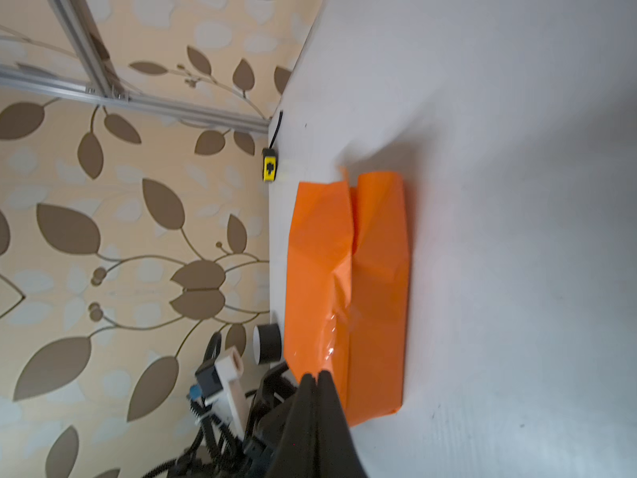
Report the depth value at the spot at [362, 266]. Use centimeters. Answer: 21.2
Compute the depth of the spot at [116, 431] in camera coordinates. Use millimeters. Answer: 629
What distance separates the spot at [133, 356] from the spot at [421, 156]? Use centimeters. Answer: 77.0
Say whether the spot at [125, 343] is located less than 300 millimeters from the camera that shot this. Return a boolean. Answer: False
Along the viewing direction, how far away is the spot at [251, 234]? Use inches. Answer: 32.3
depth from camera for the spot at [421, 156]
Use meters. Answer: 0.232
